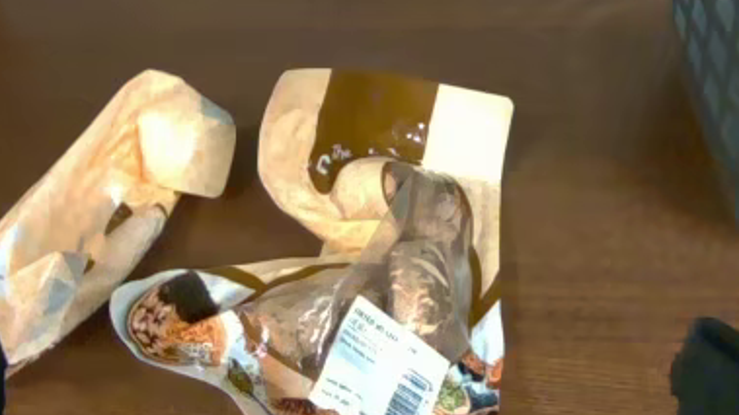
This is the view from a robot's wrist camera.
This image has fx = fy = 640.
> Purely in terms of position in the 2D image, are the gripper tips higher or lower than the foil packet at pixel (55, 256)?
The gripper tips are lower in the 2D image.
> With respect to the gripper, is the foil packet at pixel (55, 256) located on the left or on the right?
I'd say left.
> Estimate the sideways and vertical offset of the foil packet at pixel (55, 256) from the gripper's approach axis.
Move 4.8 inches to the left and 3.2 inches down.
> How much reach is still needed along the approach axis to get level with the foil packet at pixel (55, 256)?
Approx. 5.2 inches.
